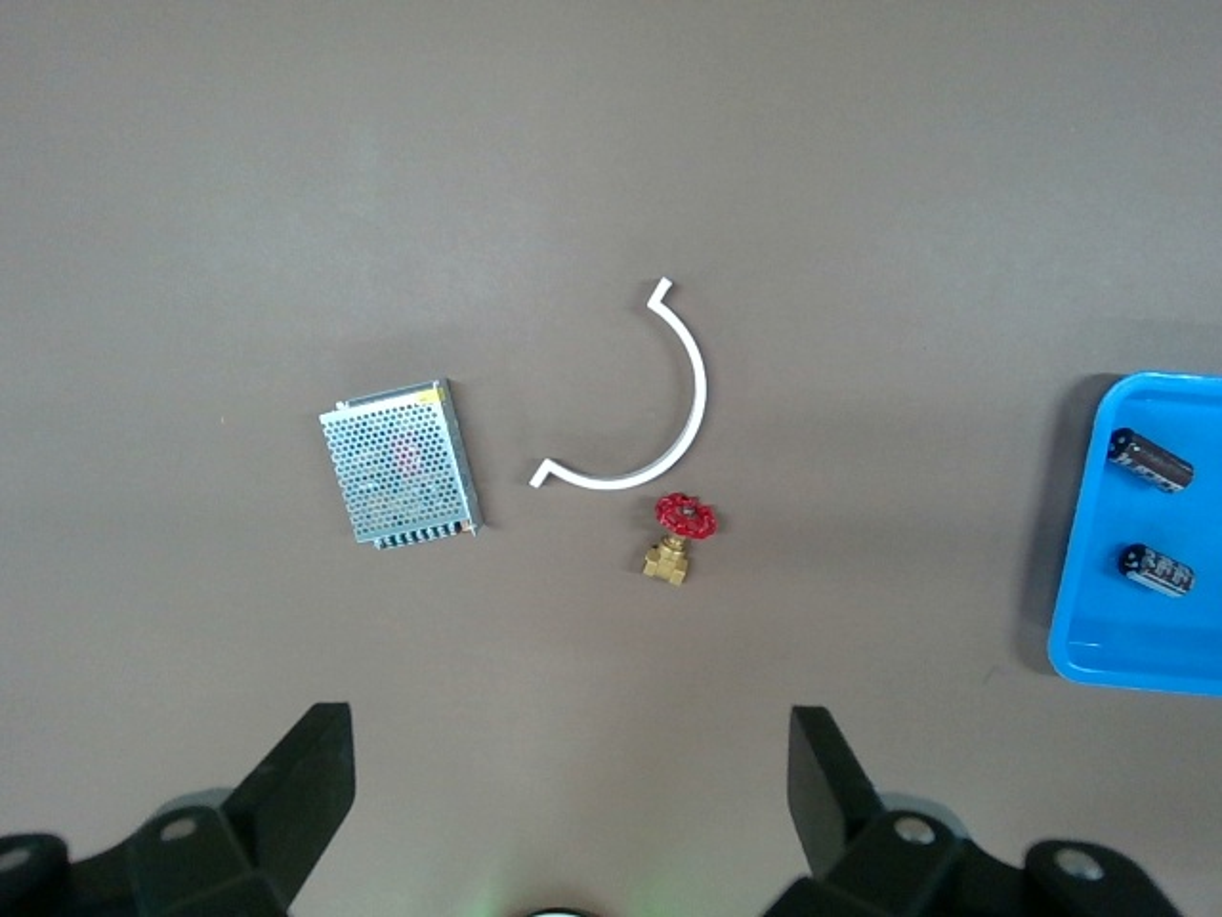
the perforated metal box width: 104mm
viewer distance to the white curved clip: 576mm
